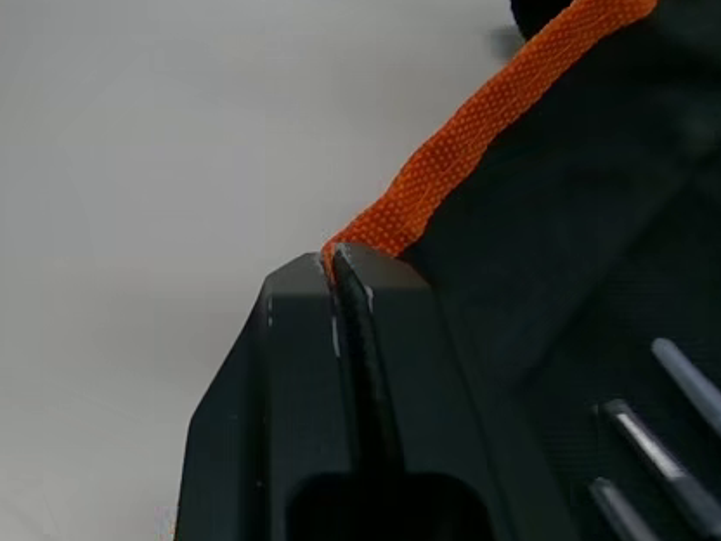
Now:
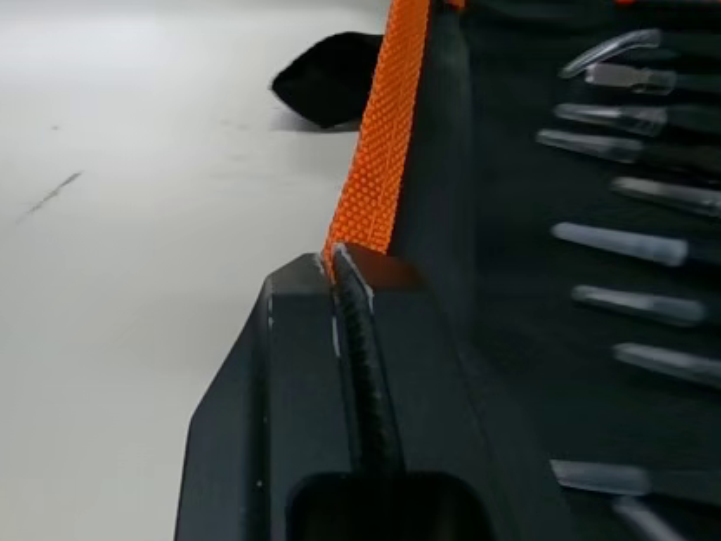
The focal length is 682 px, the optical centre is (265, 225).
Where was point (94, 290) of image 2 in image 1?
[184, 11]
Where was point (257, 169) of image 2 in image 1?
out of view
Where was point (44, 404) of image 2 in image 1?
[132, 93]
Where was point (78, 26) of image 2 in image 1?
out of view
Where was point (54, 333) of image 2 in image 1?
[145, 40]
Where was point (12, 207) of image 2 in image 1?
out of view
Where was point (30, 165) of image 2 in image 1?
out of view
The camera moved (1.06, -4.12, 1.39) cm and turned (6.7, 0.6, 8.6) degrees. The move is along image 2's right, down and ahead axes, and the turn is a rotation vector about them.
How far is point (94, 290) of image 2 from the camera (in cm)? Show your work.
In image 1: (184, 11)
Lens distortion: small
Without the rotation = (184, 11) rotated by (-6.7, -0.6, -8.6) degrees = (155, 110)
Shift in y = 110 - 290 = -180 px
Pixels from centre = 110 - 225 = -115 px
Depth = (focal length * move down - pixels from centre * move ahead) / shift = (682 * (-4.12) - (-115) * 1.39) / (-180) = (-2809.84 - (-159.85)) / (-180) = -2649.99 / (-180) = 14.7 cm
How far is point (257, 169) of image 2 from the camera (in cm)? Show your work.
In image 1: out of view, so can't triangulate
Depth ≈ 16.4 cm
